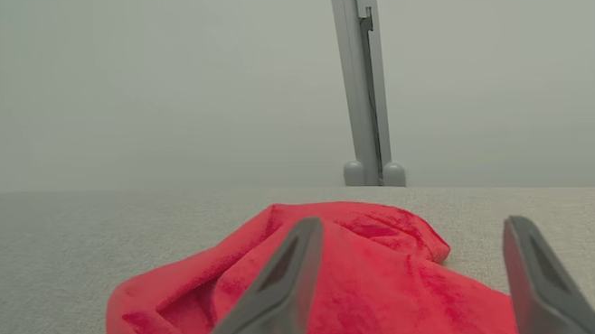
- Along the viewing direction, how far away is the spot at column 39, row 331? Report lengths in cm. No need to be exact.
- 36 centimeters
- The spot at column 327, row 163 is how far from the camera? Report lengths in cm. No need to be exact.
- 86 centimeters
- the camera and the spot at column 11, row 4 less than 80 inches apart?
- Yes
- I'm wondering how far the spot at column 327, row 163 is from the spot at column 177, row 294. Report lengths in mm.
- 604 millimeters
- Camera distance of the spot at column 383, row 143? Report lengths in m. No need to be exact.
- 0.79 meters
